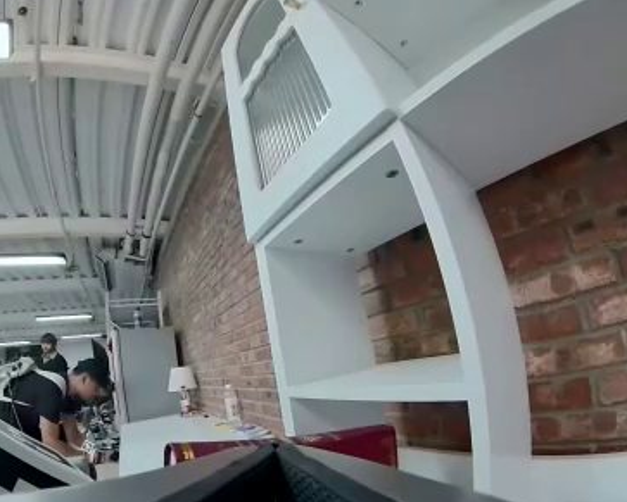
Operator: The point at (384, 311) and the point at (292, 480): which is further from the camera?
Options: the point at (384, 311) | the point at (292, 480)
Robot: the point at (384, 311)
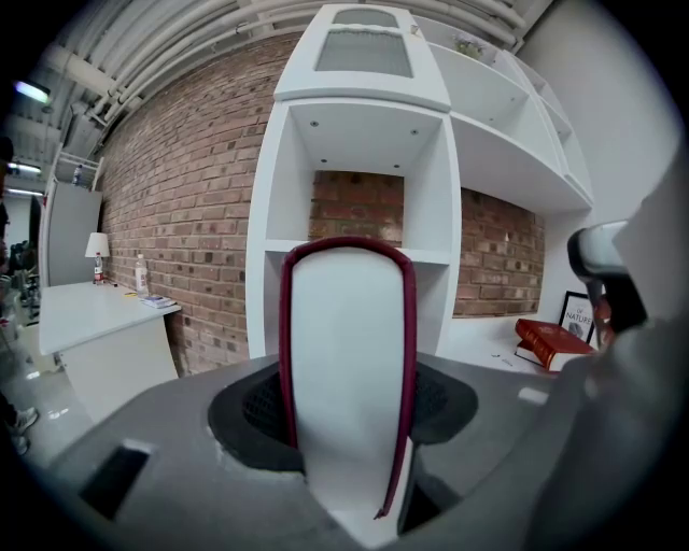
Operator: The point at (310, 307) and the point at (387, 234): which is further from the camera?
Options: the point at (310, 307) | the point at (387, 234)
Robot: the point at (387, 234)
